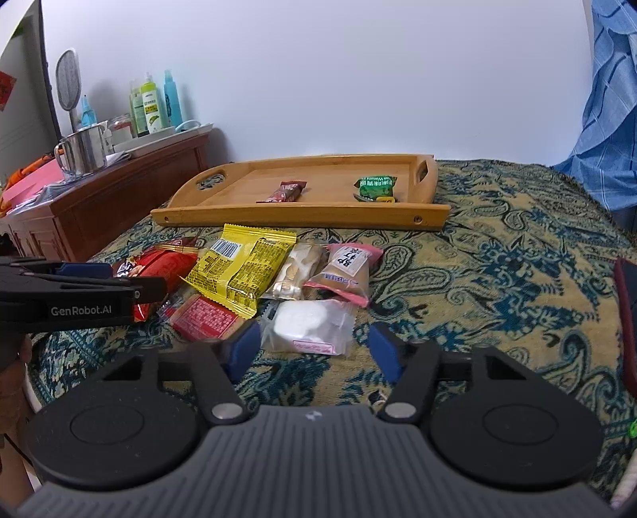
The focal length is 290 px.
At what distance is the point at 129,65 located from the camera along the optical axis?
28.12 inches

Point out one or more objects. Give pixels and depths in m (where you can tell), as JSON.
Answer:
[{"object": "yellow packet", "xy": [243, 271], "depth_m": 0.232}, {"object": "red packet", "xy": [159, 271]}, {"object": "clear-wrapped red biscuit", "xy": [205, 323]}]

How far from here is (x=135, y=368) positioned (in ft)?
0.24

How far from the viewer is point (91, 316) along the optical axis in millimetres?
123

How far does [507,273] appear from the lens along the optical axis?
204mm

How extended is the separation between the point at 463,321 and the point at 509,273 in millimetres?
71

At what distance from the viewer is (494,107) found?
529mm

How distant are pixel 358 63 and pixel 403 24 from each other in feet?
0.48

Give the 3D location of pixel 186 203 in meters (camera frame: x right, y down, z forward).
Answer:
(-0.188, -0.073, 0.402)

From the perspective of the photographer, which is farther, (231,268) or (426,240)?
(426,240)

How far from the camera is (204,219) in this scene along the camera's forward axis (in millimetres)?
348

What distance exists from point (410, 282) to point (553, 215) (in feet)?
0.80

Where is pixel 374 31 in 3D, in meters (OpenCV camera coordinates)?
(0.133, -0.501, 0.525)

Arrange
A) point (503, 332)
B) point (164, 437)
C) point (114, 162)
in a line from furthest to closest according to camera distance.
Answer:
point (114, 162)
point (503, 332)
point (164, 437)

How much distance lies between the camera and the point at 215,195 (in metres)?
0.45

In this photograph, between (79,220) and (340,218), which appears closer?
(340,218)

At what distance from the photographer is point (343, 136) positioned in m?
0.68

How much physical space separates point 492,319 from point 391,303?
0.237 ft
